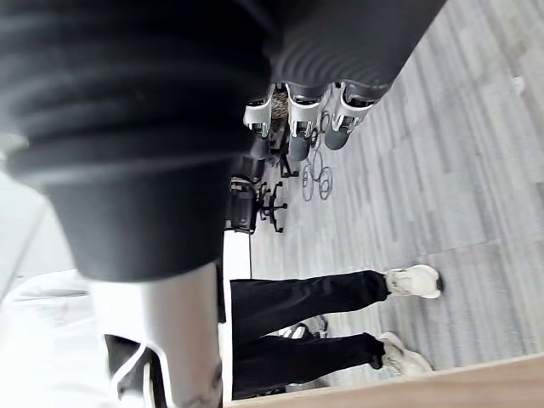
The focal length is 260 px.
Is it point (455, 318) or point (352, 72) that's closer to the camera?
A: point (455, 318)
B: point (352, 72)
B
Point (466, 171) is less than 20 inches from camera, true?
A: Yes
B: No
B
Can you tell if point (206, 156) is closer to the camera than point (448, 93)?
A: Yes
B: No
A
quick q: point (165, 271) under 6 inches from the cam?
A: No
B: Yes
B
